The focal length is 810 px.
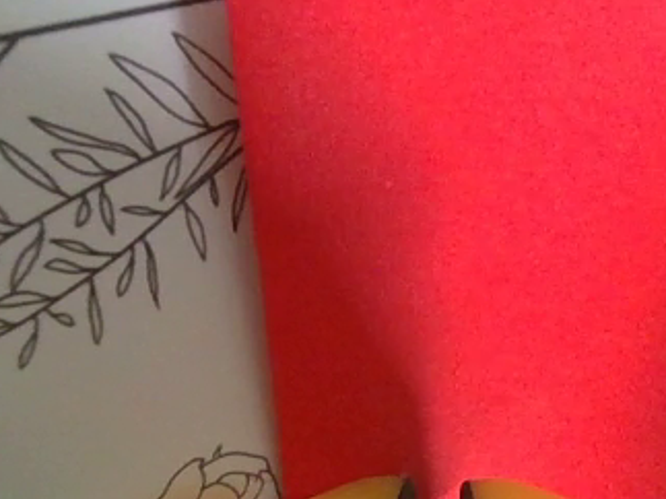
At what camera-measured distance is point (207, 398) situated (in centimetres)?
7.8

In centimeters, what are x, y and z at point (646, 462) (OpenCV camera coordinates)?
(4.8, 3.3, 11.9)

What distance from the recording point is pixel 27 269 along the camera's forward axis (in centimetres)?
6.6

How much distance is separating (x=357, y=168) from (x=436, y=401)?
0.030 m

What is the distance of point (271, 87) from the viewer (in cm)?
7.1

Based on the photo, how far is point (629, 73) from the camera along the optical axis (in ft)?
0.318

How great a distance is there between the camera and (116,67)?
66mm

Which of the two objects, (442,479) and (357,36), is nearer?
(357,36)

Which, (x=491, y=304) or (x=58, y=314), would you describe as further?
(x=491, y=304)

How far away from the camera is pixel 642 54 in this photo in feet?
0.319

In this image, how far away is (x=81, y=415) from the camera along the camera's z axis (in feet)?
0.234

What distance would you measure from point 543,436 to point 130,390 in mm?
56

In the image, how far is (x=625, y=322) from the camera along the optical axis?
0.108 m

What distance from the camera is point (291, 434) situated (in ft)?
0.272

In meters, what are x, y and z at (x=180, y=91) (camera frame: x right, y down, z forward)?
(-0.013, -0.013, 0.070)

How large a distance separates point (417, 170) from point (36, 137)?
0.118 ft

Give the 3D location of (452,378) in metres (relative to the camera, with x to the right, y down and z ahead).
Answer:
(0.014, 0.015, 0.092)

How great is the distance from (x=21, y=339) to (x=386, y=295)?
3.5cm

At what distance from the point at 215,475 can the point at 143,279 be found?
0.86 inches
